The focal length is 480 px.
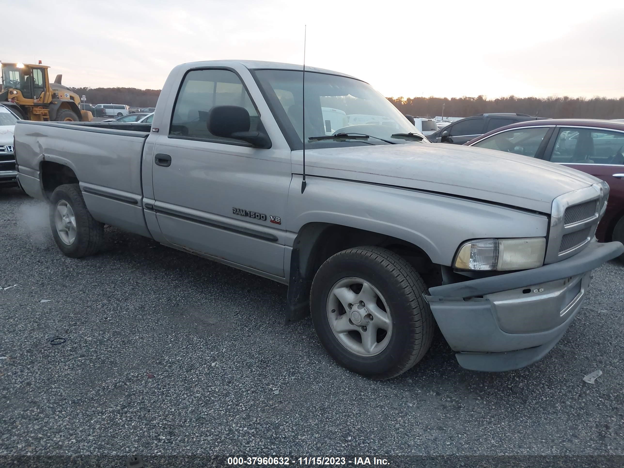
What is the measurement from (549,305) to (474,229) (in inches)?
22.2

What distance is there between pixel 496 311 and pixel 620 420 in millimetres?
988

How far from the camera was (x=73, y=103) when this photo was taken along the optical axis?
20.5 m

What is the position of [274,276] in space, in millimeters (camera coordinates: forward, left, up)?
(3326, 262, -292)

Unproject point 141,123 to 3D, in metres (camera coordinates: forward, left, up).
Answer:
(5.81, 2.06, 1.33)

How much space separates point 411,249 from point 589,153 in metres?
3.50

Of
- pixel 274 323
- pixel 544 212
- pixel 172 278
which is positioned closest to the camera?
pixel 544 212

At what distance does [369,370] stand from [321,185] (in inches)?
44.8

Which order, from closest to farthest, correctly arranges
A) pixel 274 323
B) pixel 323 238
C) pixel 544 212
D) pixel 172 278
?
pixel 544 212 < pixel 323 238 < pixel 274 323 < pixel 172 278

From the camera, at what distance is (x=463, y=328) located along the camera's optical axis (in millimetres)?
2457

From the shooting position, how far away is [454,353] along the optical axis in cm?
329

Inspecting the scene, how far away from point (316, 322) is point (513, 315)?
1.21m

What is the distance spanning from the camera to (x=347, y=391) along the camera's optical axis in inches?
110

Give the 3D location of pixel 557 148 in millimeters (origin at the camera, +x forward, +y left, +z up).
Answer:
(5457, -2793, 972)

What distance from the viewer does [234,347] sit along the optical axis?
328 cm

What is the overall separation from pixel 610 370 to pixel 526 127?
11.7 ft

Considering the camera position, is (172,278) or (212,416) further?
(172,278)

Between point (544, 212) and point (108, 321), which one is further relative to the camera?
point (108, 321)

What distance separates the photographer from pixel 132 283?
4418 mm

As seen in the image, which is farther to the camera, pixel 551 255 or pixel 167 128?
pixel 167 128

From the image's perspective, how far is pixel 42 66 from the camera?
19.1 m

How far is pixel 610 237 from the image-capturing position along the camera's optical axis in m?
5.10

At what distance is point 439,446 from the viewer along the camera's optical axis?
236cm
